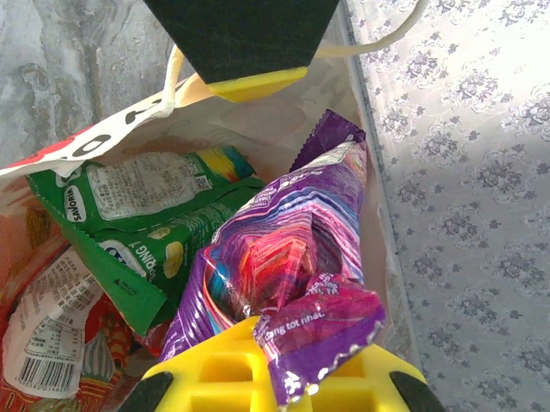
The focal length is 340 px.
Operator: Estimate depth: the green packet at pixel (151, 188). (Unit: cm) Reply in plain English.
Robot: The z-distance from the camera to the green packet at pixel (151, 188) is 19.8 cm.
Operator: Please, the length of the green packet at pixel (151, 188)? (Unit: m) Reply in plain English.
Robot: At full length, the green packet at pixel (151, 188) measures close to 0.122 m.
